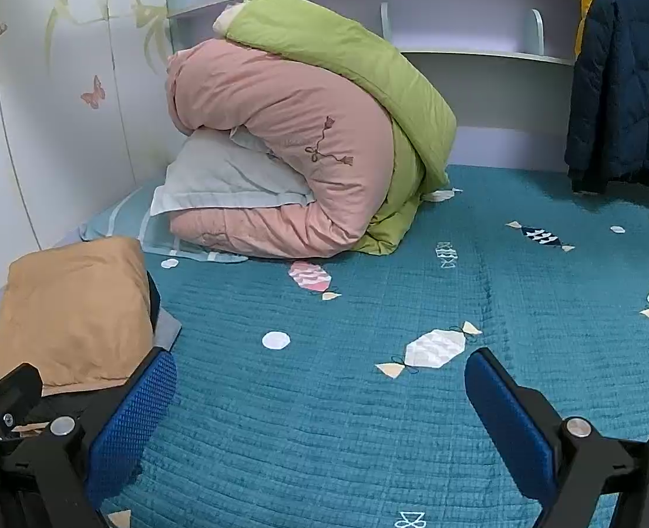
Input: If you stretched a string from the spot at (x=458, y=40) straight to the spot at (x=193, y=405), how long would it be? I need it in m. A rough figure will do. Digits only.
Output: 1.14
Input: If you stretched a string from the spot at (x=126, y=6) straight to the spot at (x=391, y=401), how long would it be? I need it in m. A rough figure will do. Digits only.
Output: 1.24
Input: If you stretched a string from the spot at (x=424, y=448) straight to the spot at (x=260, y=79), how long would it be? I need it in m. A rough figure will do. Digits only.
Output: 0.66
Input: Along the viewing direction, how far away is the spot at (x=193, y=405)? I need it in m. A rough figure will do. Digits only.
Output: 0.44
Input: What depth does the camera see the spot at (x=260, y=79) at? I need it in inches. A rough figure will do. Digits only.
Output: 24
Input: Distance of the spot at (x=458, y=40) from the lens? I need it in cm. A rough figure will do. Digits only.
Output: 89
